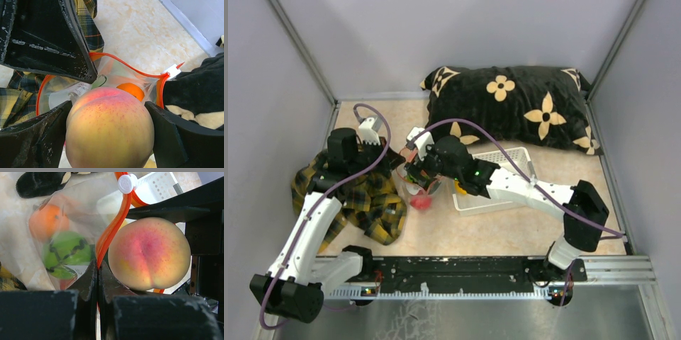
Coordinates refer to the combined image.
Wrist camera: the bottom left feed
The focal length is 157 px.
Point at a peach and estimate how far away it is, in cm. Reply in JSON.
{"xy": [148, 253], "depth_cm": 13.5}
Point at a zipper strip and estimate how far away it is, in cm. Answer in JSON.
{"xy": [114, 226], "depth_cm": 13.3}
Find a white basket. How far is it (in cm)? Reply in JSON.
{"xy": [156, 182], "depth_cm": 51.2}
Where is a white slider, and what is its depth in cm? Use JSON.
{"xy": [127, 183], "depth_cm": 13.1}
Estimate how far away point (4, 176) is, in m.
0.35
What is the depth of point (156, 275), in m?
0.13
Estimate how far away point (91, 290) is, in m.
0.08
